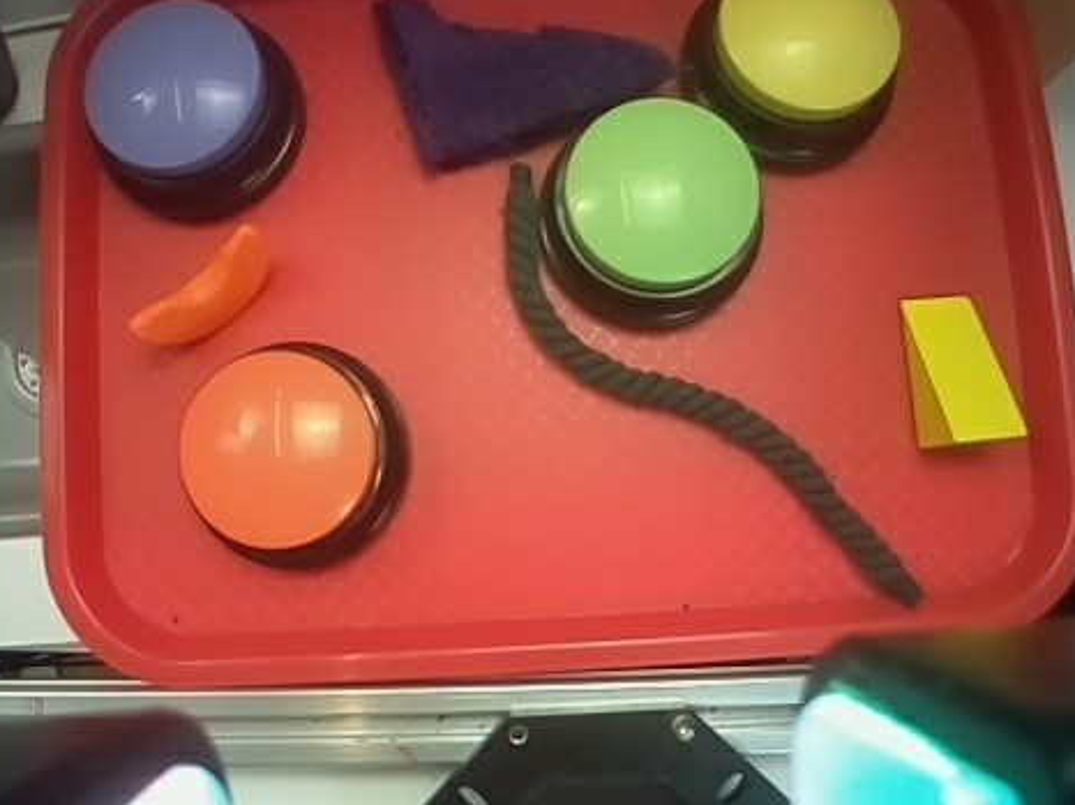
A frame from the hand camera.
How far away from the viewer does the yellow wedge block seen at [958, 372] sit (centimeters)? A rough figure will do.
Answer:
~29 centimeters.
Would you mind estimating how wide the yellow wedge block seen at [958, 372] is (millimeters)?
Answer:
~36 millimeters.
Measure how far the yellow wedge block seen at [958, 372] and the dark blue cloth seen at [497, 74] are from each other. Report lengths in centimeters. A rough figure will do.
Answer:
~22 centimeters.
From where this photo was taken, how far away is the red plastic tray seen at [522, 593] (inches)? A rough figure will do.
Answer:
~12 inches.
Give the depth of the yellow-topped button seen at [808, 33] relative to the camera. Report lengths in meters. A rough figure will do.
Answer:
~0.28 meters.
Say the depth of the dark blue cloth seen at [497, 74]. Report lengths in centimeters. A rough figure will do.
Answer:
~31 centimeters.
